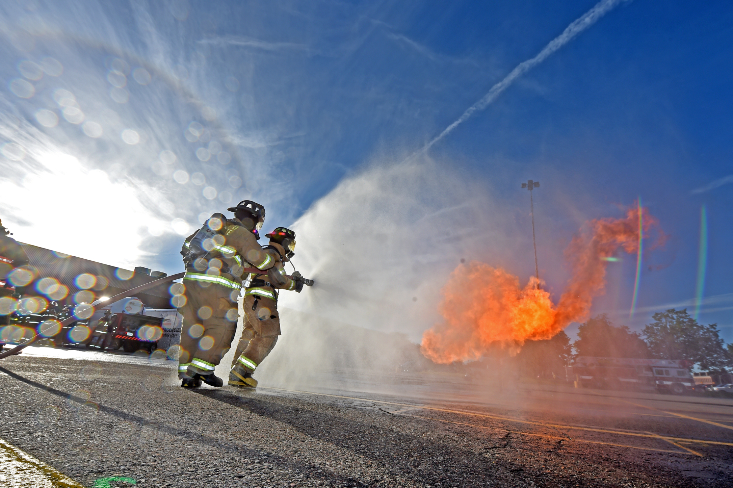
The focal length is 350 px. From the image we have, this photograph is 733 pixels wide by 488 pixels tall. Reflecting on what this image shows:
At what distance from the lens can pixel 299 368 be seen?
15.0 m

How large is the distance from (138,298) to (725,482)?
2713 centimetres

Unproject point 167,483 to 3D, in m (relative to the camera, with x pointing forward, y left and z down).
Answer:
(1.21, 0.71, 0.85)

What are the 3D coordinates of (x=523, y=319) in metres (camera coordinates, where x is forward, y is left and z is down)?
(20.34, -8.77, 4.33)

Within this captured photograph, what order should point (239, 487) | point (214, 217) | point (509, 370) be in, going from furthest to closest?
point (509, 370), point (214, 217), point (239, 487)

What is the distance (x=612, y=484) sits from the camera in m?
1.67

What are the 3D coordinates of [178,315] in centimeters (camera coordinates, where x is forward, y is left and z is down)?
(2360, 1316, 506)

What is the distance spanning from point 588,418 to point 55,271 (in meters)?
34.3

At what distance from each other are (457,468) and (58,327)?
5463 millimetres

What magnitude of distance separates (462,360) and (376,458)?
23643 millimetres

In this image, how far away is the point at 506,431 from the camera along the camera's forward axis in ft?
9.67

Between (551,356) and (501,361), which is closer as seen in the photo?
(501,361)

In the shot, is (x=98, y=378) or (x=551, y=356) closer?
(x=98, y=378)

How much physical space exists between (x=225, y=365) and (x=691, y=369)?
151 feet

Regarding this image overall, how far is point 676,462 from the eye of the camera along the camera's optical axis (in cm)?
230

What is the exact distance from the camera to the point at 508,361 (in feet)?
112

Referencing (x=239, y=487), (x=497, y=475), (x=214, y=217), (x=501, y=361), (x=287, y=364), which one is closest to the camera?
(x=239, y=487)

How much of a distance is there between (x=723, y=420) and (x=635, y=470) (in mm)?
6050

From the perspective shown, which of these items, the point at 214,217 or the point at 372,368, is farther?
the point at 372,368

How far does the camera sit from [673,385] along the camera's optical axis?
34775 mm

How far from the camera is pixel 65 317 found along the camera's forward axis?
15982 mm

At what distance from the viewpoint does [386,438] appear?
229 cm

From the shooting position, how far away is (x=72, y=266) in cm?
2728
